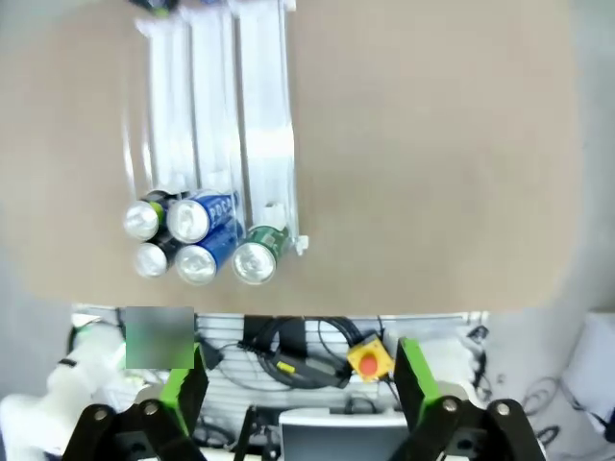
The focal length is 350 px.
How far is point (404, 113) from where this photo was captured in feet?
1.516

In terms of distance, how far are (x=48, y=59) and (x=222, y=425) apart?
992 mm

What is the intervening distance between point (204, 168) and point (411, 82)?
0.329 m

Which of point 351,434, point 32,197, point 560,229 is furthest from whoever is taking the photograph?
point 351,434

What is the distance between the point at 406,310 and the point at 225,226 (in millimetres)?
319

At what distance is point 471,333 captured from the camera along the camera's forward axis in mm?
710

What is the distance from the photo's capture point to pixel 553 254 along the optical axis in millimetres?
502

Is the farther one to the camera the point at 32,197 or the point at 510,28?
the point at 32,197

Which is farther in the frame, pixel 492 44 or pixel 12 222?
pixel 12 222

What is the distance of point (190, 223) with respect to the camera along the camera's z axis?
389 millimetres

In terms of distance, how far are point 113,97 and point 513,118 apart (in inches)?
25.02

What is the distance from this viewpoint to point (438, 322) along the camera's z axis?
2.338 ft

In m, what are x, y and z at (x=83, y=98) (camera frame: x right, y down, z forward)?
(-0.394, -0.247, 0.489)

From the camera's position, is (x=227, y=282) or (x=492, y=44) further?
(x=227, y=282)

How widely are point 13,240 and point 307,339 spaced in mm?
722

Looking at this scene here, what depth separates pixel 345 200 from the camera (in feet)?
1.669

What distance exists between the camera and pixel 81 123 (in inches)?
19.82

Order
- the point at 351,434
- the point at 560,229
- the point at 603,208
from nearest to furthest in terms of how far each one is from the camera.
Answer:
the point at 560,229, the point at 351,434, the point at 603,208

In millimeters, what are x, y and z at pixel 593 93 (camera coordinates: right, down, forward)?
(1344, -688, 1144)

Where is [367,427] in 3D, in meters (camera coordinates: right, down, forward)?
(0.139, 0.441, 0.733)

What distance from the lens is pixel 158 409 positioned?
3.44 inches

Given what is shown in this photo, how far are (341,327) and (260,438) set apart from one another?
0.417 metres

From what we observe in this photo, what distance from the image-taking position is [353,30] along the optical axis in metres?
0.430
